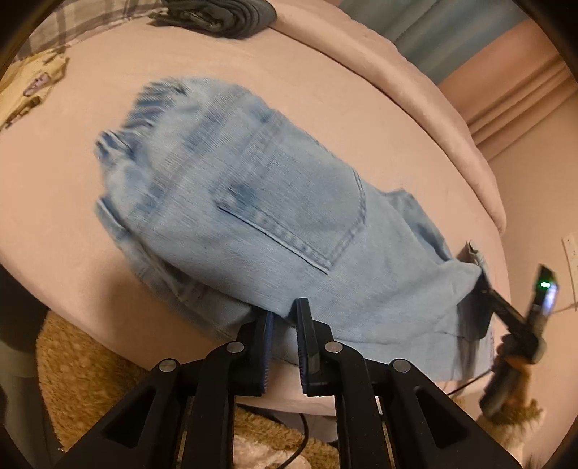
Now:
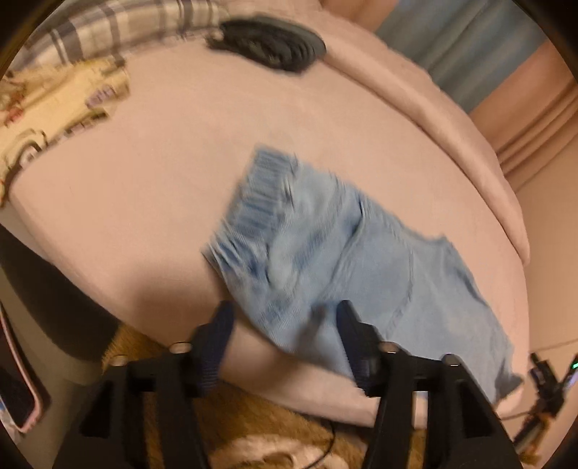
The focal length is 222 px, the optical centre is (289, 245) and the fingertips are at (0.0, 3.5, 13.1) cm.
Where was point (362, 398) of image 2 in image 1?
[310, 397]
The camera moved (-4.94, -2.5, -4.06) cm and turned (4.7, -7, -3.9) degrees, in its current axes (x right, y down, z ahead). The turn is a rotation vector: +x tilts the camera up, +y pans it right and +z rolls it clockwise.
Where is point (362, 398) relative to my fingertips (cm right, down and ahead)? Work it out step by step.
In image 1: (310, 397)
Lens distortion: too large to triangulate
Depth by eye ≈ 16.2 cm
Right of the camera ≈ 6.8 cm
Down from the camera ≈ 14.2 cm
From the fingertips = (right, down, depth) - fingertips = (6.8, 14.2, 16.2) - (0.0, 3.5, 13.1) = (6.8, 10.7, 3.1) cm
Would closing now pinch that exact spot? no
